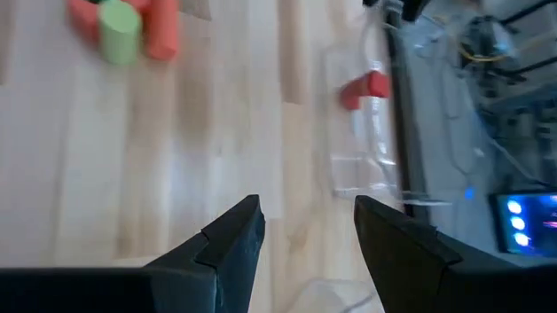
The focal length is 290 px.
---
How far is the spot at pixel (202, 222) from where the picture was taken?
It's 29.8 cm away.
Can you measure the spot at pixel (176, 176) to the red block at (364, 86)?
About 26.4 cm apart.
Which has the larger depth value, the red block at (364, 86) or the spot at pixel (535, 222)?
The spot at pixel (535, 222), I'd say.
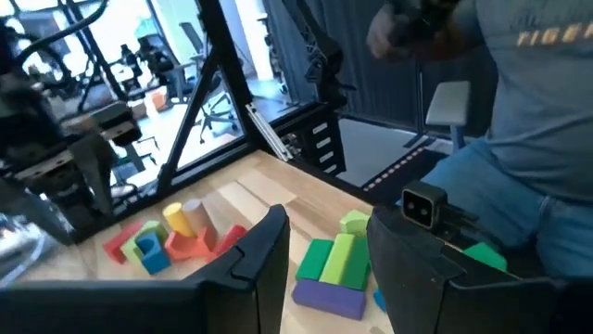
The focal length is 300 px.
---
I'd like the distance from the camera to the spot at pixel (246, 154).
68.6 cm or so.
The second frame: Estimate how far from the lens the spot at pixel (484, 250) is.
About 29.1 cm from the camera.
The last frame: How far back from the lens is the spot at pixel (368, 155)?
Looks like 221.1 cm.
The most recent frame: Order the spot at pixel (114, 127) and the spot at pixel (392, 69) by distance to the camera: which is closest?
the spot at pixel (114, 127)
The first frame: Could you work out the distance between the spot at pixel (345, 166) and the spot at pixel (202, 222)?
Around 21.6 cm, point to point.
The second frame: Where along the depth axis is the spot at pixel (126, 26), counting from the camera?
255.5 cm.
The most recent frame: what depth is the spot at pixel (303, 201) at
It's 48.2 cm away.
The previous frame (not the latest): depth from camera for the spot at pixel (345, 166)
Roughly 41.3 cm from the viewpoint.
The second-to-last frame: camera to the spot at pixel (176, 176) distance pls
Close to 29.3 cm.
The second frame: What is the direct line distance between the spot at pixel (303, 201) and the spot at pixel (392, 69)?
I'd say 202.3 cm.
